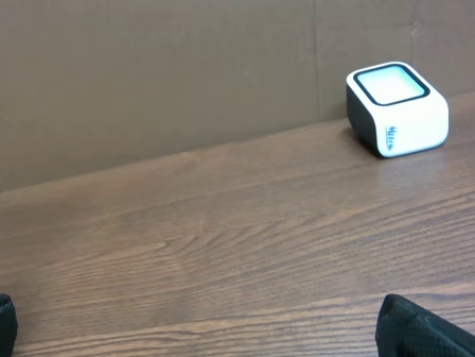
Is the separation between the white barcode scanner and the tool tip below 19 cm? (Y/N)

N.

